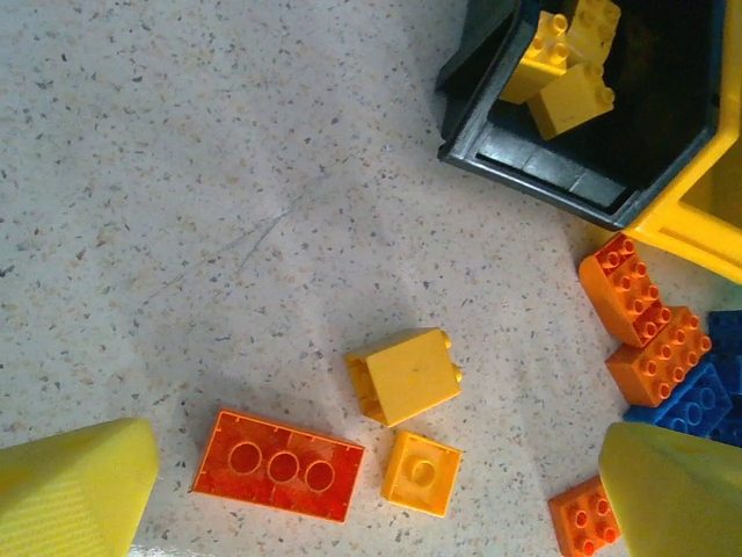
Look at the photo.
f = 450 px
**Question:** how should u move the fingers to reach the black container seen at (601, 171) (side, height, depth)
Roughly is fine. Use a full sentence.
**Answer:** The hand-frame displacement from the fingertips to the black container is 12cm to the right, 2cm up and 17cm forward.

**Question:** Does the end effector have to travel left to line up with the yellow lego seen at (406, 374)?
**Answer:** No.

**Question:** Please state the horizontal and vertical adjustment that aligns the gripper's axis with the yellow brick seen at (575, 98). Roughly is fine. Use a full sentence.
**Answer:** The sideways and vertical offset from the gripper's axis to the yellow brick seen at (575, 98) is 11cm to the right and 5cm up.

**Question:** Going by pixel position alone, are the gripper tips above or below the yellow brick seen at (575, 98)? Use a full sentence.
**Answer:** The gripper tips appear below the yellow brick seen at (575, 98) in the photo.

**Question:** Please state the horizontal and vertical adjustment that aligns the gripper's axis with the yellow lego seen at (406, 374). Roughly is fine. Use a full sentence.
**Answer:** To line the gripper up with the yellow lego seen at (406, 374) in its own frame, it should move 1cm to the right and 5cm down.

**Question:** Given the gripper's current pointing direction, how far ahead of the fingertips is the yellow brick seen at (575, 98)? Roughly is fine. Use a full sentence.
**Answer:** The approach depth from the fingertips to the yellow brick seen at (575, 98) is about 21cm.

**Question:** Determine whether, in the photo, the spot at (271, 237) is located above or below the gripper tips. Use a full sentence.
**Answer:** In the photo, the spot at (271, 237) is above the gripper tips.

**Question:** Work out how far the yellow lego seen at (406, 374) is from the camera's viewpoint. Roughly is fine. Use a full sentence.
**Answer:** From the viewpoint of this photo, the yellow lego seen at (406, 374) is 20cm away.

